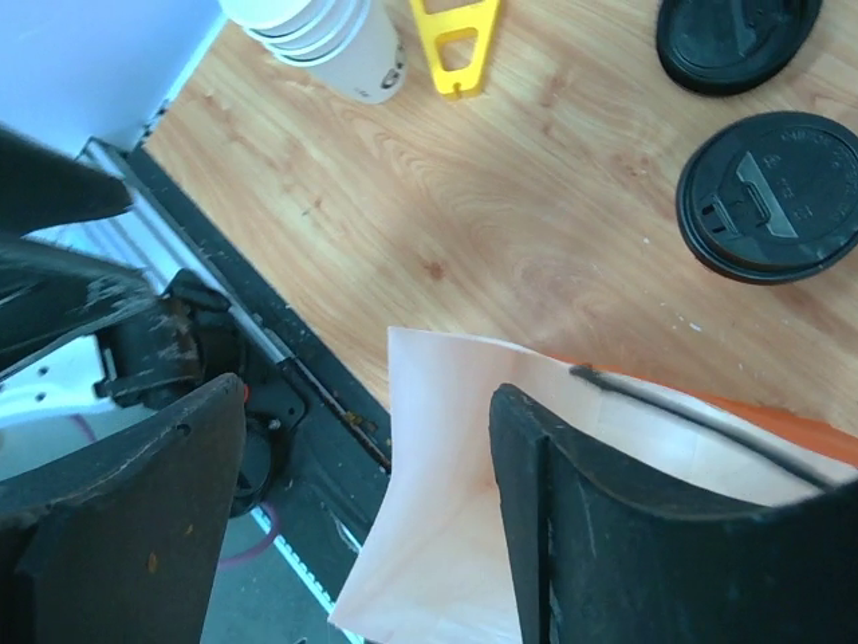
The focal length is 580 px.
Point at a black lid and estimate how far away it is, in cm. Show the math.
Location: (779, 181)
Endpoints: (778, 113), (778, 282)
Size in the image = 282 - 113 = 169 px
Actual size ≈ 8.6 cm
Depth = focal length · actual size / size in the image = 580 · 8.6 / 169 = 29.5 cm
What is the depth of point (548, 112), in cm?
45.2
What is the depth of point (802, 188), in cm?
28.5
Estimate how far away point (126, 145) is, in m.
0.69
